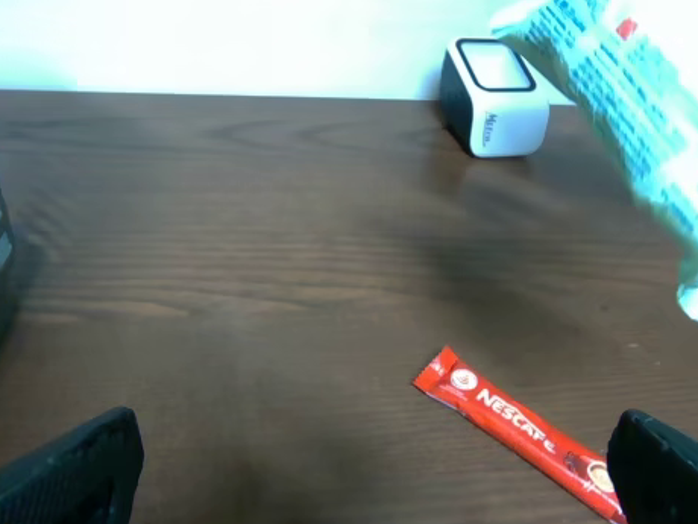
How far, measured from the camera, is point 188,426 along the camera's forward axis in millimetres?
259

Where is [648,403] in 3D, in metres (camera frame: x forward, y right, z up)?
(0.287, 0.181, -0.085)

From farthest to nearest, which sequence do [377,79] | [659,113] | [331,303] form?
[377,79], [331,303], [659,113]

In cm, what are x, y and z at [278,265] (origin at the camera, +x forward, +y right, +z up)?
(35.9, -5.0, -0.2)

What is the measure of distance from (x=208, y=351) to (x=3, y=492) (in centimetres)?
23.3

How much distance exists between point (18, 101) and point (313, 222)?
1.194 ft

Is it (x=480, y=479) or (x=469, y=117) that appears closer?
(x=480, y=479)

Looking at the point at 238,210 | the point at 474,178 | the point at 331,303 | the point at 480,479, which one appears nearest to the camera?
the point at 480,479

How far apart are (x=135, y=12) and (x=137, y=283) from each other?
0.341 m

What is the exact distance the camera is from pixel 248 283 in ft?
1.126

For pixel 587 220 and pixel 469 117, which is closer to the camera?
pixel 587 220

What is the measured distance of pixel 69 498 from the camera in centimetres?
8.0

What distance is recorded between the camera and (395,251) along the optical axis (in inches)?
15.02

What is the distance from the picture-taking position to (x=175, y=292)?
33.1 cm

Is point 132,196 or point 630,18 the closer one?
point 630,18

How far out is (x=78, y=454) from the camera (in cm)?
8.2

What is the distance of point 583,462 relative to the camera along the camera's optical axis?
245mm

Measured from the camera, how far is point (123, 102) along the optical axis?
0.543 metres

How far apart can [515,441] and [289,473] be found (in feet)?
0.385

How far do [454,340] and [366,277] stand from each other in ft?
0.260

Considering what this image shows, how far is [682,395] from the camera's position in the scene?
29.3 cm

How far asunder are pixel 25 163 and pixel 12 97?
14.7cm

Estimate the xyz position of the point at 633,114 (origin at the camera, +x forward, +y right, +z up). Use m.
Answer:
(0.134, 0.080, 0.041)
